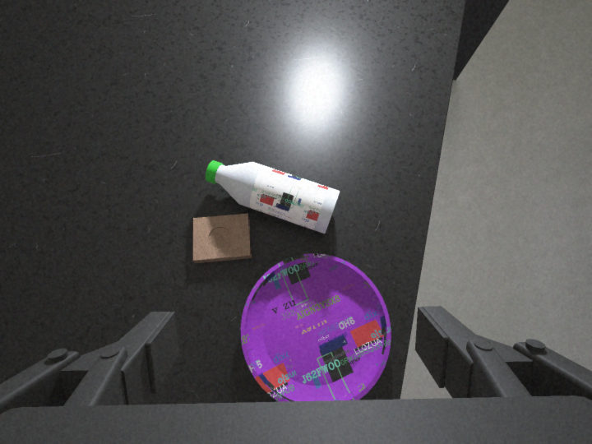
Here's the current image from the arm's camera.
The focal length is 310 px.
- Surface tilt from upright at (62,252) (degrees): 90 deg
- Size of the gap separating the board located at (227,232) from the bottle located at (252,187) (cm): 0.8 cm
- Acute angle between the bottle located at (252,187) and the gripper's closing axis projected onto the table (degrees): 21 deg
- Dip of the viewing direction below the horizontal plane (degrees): 70 deg
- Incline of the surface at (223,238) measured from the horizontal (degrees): 0 deg
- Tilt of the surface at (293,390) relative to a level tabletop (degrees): 33 deg
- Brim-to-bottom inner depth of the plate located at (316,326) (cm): 1.7 cm
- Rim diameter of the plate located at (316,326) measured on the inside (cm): 17.0 cm
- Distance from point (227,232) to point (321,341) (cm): 18.6 cm
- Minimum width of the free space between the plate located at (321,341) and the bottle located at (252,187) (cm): 2.7 cm
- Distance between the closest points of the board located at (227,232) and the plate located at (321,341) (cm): 3.4 cm
